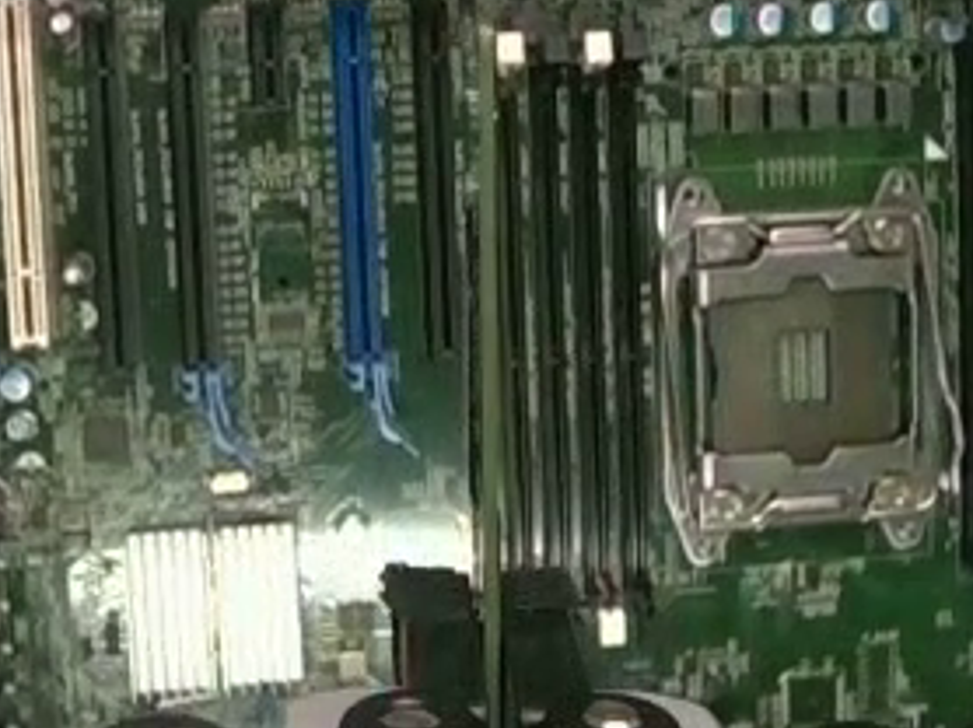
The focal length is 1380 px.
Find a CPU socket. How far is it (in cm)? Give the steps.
Pixel: (803, 358)
Endpoints: (797, 216), (813, 524)
Apparent size = √((813 - 797)² + (524 - 216)²) = 308 px
Actual size ≈ 8.3 cm
Depth = focal length · actual size / apparent size = 1380 · 8.3 / 308 = 37.2 cm
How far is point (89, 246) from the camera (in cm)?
35.1
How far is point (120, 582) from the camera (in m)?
0.354
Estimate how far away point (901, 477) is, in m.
0.370
